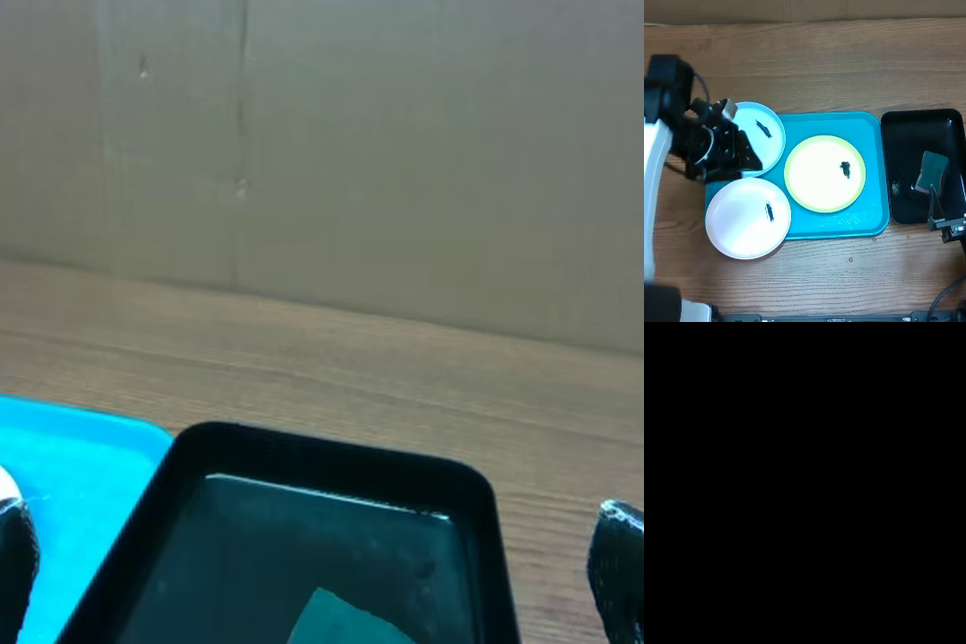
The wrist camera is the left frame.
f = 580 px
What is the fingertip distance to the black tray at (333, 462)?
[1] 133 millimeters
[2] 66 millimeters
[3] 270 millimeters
[3] 270 millimeters
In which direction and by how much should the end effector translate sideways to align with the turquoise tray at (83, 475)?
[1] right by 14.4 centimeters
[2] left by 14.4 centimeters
[2] left by 14.4 centimeters
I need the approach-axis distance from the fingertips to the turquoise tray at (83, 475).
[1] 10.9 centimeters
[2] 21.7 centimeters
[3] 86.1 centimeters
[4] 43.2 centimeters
[2] 21.7 centimeters
